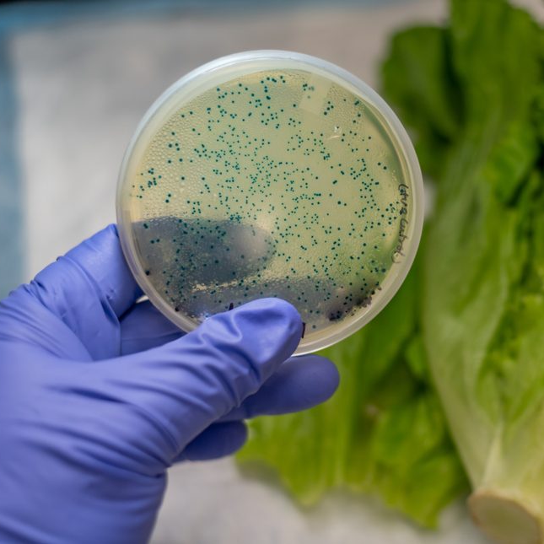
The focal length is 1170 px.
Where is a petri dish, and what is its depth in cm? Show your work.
Pixel: (271, 195)
Edges: (119, 175), (422, 212)
Apparent size = √((422 − 119)² + (212 − 175)²) = 305 px
True size ≈ 9.0 cm
Depth = focal length × true size / apparent size = 1170 × 9.0 / 305 = 34.5 cm
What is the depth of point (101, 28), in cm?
51.2
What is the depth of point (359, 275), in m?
0.36
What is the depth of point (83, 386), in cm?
33.4
